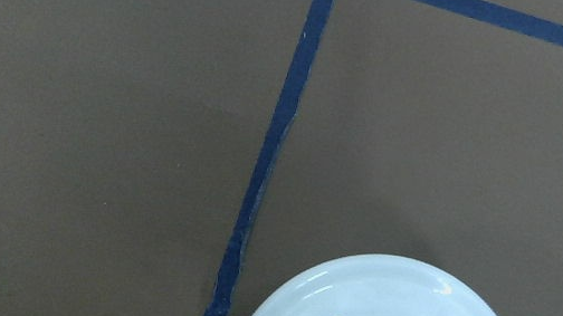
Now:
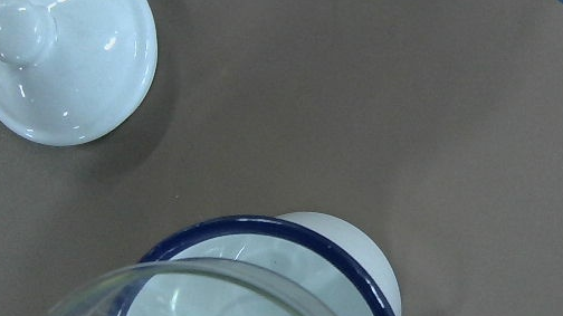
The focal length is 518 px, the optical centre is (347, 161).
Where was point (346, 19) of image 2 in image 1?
out of view
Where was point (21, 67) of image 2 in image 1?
out of view
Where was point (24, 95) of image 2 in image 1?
out of view
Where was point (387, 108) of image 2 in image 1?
out of view
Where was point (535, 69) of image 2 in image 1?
out of view
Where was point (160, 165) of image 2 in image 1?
out of view
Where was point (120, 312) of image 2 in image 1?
out of view
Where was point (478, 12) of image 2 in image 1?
out of view
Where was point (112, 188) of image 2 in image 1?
out of view
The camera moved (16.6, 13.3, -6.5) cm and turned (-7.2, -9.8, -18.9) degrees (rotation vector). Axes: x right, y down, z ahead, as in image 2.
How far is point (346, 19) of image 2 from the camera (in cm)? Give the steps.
In image 1: out of view, so can't triangulate
Depth ~ 27.6 cm
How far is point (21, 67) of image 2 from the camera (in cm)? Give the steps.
In image 1: out of view, so can't triangulate
Depth ~ 26.4 cm
